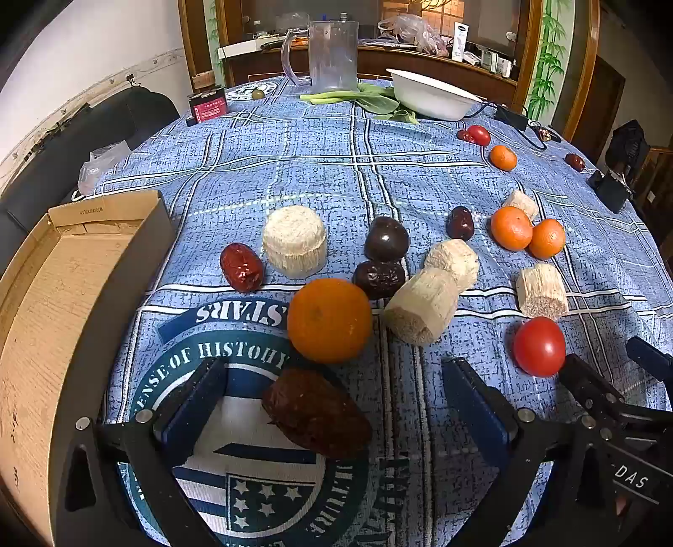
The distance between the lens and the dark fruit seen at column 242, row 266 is 123 millimeters.
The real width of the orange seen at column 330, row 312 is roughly 33 millimeters.
